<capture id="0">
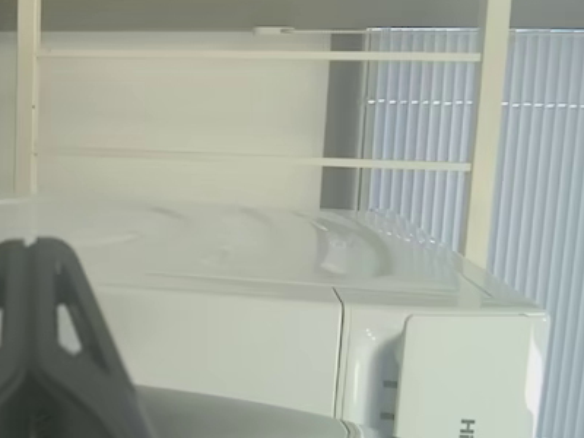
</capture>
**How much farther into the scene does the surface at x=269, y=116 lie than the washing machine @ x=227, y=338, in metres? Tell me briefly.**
0.74 metres.

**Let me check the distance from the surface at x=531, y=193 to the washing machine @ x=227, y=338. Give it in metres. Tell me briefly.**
~0.96 metres

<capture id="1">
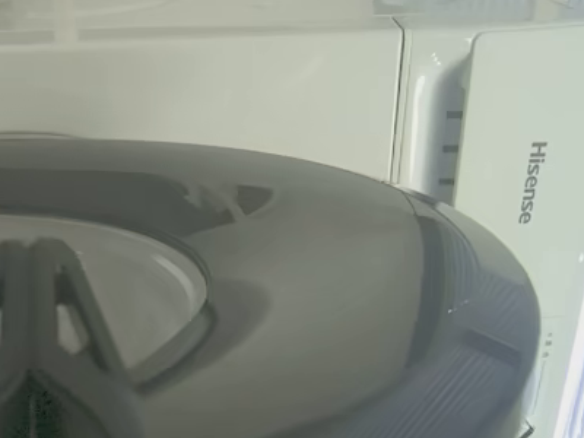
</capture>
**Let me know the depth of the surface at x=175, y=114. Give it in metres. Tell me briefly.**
Roughly 0.44 metres from the viewpoint.

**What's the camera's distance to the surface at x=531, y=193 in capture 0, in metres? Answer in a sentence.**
I'd estimate 1.32 metres.

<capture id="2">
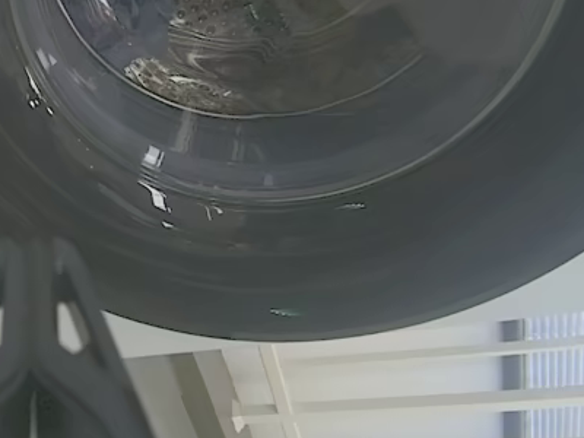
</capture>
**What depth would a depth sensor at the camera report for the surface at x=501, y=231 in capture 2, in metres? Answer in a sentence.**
It's 0.46 metres away.

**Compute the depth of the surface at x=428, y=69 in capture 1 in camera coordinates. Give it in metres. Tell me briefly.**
About 0.42 metres from the camera.

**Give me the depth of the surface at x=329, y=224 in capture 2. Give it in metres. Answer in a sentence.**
The surface at x=329, y=224 in capture 2 sits about 0.46 metres away.

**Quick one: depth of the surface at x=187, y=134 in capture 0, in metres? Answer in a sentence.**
It's 1.20 metres away.

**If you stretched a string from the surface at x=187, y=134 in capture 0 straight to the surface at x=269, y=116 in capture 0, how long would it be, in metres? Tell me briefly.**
~0.13 metres

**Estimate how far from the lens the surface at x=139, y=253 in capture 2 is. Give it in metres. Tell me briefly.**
Roughly 0.45 metres.

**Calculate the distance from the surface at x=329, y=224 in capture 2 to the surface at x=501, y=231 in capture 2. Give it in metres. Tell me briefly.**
0.09 metres

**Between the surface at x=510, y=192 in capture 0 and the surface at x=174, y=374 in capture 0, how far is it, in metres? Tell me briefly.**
About 0.95 metres, straight-line.

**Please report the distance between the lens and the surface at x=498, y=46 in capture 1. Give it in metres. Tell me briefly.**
0.42 metres.

